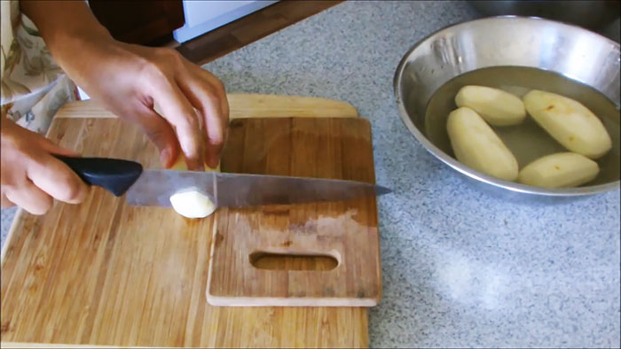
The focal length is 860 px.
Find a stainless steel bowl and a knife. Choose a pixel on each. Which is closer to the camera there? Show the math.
Stainless steel bowl: pixel (507, 51), depth ≈ 88.7 cm
Knife: pixel (211, 184), depth ≈ 74.9 cm
Depths: 74.9 < 88.7
Closer: knife
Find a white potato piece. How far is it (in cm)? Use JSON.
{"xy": [569, 123], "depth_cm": 80.0}
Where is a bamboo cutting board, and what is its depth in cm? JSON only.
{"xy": [298, 221], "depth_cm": 77.2}
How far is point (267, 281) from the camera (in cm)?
73.1
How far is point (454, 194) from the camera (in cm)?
82.8
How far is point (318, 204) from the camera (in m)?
0.781
